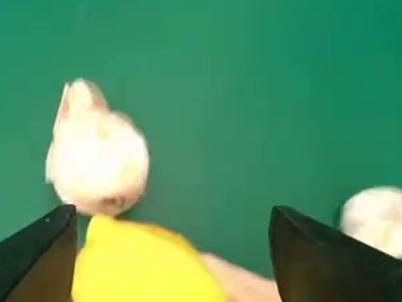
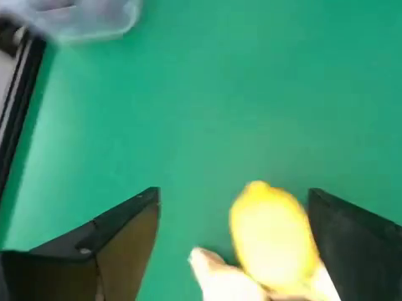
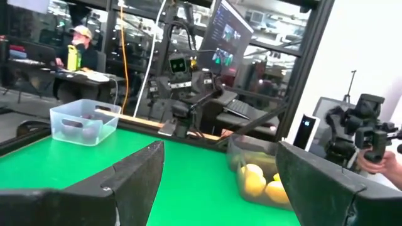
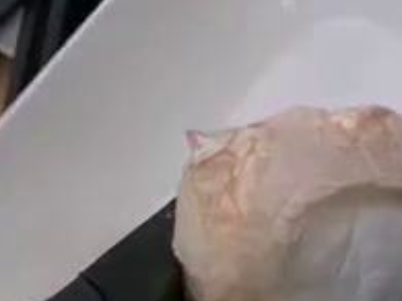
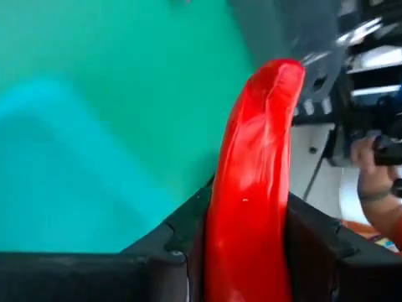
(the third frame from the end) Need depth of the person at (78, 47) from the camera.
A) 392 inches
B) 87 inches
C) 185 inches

B)

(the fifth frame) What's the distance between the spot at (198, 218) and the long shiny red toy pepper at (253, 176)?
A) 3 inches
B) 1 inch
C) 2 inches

B)

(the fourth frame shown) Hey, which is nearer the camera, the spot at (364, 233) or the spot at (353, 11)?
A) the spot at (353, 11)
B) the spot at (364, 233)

B)

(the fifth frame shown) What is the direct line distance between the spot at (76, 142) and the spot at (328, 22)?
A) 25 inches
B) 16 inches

B)

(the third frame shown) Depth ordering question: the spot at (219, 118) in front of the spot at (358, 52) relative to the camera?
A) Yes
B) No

A)

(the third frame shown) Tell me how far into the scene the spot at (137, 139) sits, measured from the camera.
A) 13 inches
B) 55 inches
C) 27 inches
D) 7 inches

C)

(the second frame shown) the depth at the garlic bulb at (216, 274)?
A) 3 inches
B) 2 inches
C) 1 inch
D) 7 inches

D)

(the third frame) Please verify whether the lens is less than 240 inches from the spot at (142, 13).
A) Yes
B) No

A)

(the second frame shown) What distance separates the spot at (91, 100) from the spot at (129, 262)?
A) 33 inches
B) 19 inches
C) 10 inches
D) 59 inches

C)

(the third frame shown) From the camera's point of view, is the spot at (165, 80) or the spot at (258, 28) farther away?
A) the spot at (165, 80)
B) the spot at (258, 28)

B)

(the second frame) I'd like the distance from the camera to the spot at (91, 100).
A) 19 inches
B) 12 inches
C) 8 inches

B)

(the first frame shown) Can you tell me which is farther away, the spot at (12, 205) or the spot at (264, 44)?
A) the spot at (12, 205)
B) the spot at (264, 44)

B)

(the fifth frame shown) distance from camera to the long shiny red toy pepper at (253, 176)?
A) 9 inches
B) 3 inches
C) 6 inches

B)

